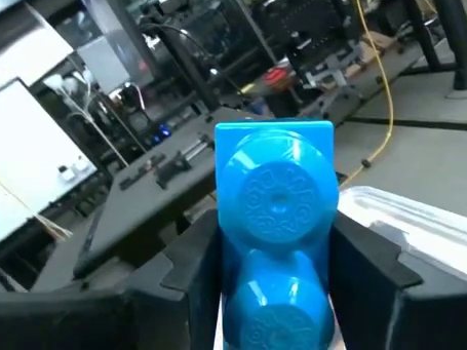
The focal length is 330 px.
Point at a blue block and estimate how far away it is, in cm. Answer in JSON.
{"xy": [276, 181], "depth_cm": 7.5}
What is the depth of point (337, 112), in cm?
315.0
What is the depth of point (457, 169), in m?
1.737
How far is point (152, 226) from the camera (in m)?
0.659
